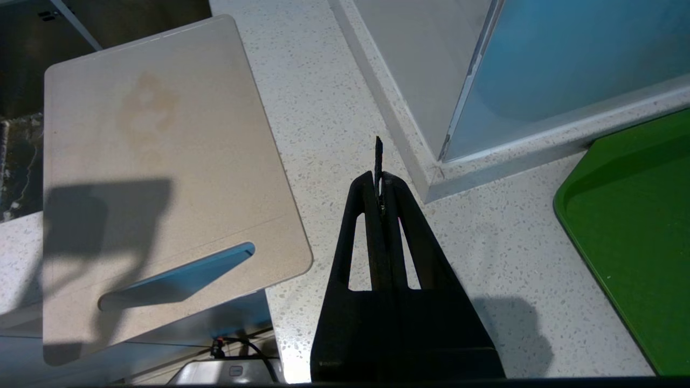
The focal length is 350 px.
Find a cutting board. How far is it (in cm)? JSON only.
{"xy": [156, 178], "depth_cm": 36.8}
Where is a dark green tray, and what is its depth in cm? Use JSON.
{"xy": [630, 227], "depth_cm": 32.6}
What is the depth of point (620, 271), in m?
0.31
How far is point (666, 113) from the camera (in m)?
0.34
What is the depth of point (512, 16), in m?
0.20
